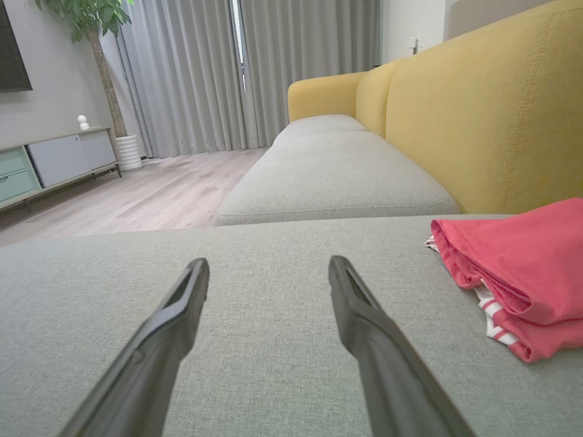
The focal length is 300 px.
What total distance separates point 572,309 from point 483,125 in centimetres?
48.9

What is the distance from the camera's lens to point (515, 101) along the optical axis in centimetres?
53.5

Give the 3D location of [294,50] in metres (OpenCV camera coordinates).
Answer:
(0.028, -1.779, 3.323)

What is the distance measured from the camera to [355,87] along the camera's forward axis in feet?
8.461

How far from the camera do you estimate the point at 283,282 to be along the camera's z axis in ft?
1.022

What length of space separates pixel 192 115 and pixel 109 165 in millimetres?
1291

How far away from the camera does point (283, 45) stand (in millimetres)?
3312

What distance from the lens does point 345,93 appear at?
2.608 m

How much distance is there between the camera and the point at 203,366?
220mm

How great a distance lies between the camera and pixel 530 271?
0.255 metres

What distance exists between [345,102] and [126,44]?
2.673 m

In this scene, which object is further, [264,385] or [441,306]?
[441,306]

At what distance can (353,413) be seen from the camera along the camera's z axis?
0.184 metres

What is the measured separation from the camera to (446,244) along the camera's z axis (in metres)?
0.332

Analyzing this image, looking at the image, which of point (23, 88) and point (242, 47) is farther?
point (242, 47)

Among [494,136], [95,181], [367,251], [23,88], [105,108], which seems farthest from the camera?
[105,108]

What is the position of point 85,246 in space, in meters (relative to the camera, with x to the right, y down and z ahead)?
(-0.344, 0.045, 0.467)

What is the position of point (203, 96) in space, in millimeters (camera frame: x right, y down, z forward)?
(-1038, -1441, 3563)

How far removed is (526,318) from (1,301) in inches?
21.10

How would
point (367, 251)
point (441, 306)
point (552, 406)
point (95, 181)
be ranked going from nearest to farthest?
point (552, 406) < point (441, 306) < point (367, 251) < point (95, 181)

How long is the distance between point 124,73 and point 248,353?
4.232 meters

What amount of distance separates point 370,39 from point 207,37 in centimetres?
171.9
